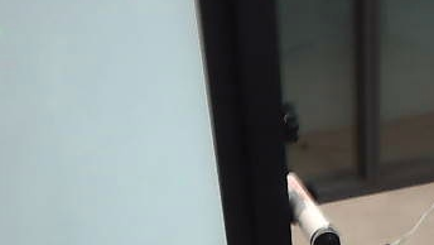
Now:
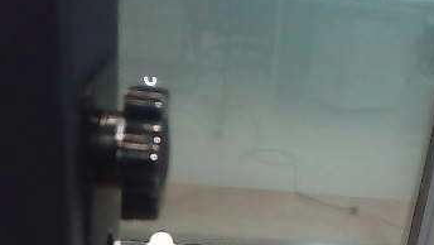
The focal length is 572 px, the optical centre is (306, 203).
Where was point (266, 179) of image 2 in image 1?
hidden
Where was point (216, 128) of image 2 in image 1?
hidden
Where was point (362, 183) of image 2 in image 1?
[308, 119]
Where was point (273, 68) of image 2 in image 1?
hidden
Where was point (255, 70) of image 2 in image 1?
hidden
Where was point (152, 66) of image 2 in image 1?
hidden
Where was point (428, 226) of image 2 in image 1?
[372, 142]
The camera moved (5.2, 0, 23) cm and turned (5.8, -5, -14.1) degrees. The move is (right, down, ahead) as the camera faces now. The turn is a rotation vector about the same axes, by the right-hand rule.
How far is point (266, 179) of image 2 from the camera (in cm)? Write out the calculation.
Match in image 1: hidden, so can't triangulate
Estimated depth ≈ 171.3 cm
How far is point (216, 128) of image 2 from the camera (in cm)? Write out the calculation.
Match in image 1: hidden, so can't triangulate
Estimated depth ≈ 162.8 cm
